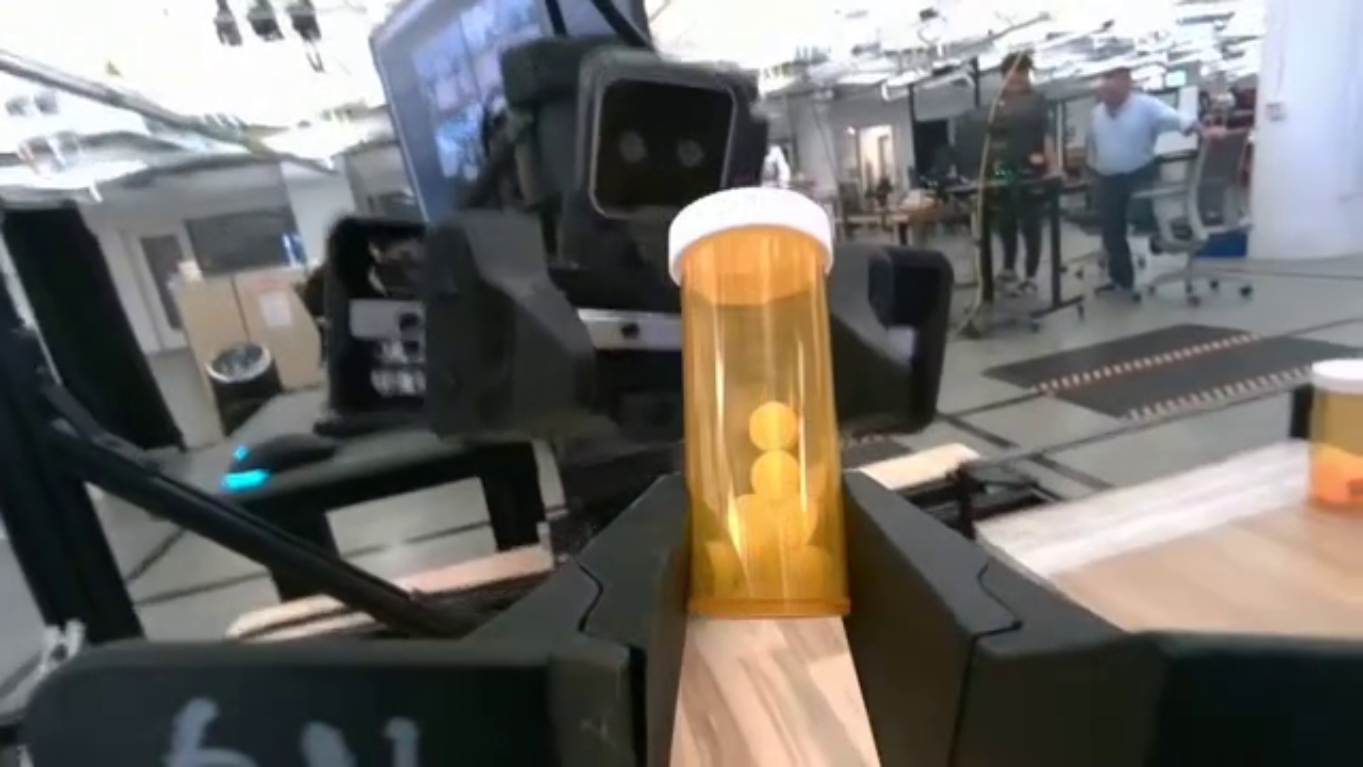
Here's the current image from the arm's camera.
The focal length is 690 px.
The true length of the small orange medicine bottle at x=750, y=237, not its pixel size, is 2.5 in.
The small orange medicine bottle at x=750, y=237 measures 0.9 in across.
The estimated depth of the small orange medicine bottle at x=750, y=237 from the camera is 4.2 in.
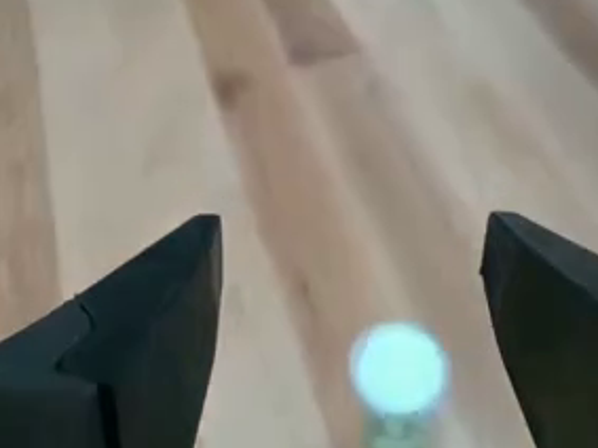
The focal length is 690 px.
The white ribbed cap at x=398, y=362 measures 1.0 in across.
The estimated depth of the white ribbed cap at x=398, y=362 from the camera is 7.5 in.
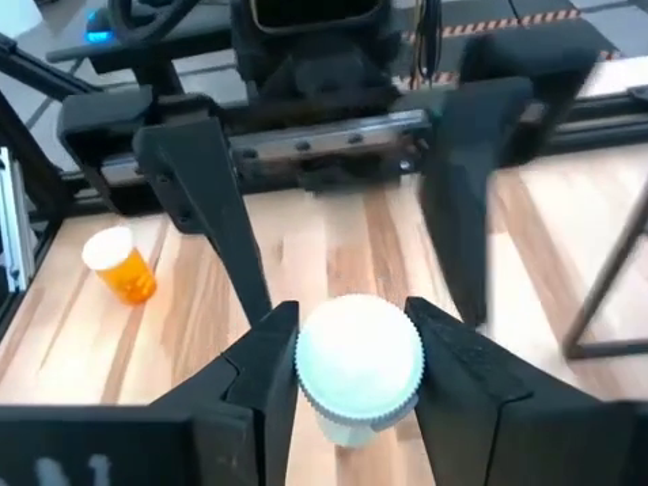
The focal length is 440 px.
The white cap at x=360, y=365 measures 1.0 in across.
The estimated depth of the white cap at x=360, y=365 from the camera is 3.3 in.
